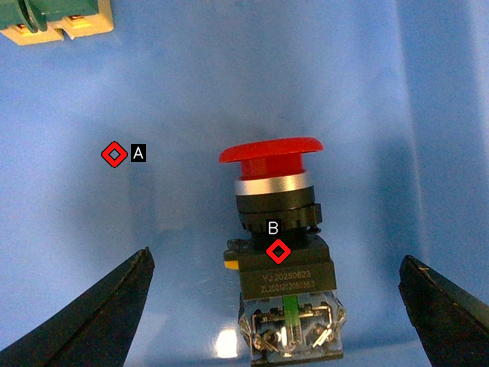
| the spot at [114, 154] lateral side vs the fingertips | Left. |
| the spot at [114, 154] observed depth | 135 millimeters. |
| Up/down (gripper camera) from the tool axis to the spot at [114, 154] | Up. |
